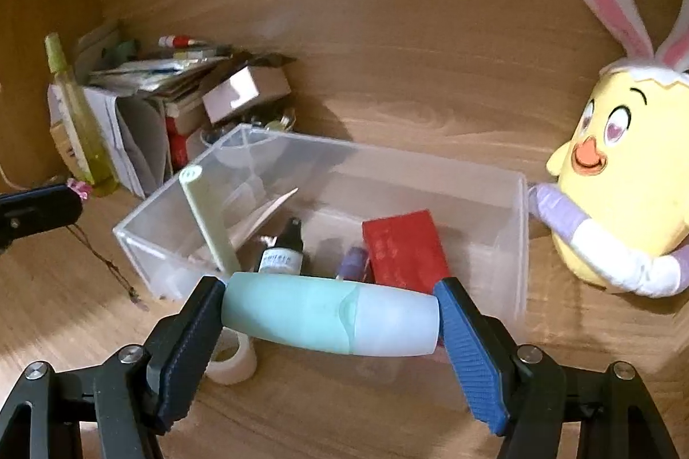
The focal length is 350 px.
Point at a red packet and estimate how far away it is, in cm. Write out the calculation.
Location: (405, 246)
Opposite edges: (370, 264), (442, 246)
Span in pixels = √((442 - 370)² + (264 - 246)²) = 74 px
Physical span ≈ 5.6 cm
Distance from the camera = focal length · physical span / span in pixels = 350 · 5.6 / 74 = 26.5 cm
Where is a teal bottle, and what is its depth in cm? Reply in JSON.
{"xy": [328, 315], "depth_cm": 10.4}
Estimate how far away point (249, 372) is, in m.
0.20
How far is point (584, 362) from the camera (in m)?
0.18
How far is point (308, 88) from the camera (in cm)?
39.3
